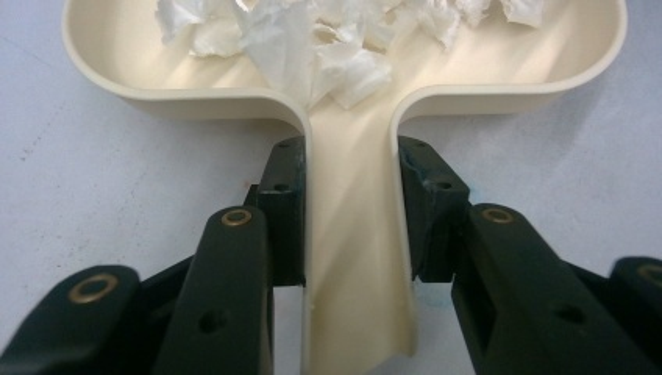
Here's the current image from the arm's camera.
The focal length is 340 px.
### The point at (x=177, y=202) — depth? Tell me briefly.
Approximately 5.1 inches.

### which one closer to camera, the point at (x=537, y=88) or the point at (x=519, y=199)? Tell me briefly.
I'd say the point at (x=537, y=88).

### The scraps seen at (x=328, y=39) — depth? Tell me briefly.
Roughly 4.3 inches from the viewpoint.

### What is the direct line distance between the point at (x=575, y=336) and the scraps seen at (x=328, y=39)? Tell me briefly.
roughly 3.9 inches

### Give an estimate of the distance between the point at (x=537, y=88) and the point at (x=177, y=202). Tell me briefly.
About 4.9 inches.

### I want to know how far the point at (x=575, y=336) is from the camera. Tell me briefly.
About 1.7 inches from the camera.

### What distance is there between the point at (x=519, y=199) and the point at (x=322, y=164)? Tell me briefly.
Looks like 3.0 inches.

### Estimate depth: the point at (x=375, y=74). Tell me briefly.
Roughly 4.2 inches from the viewpoint.

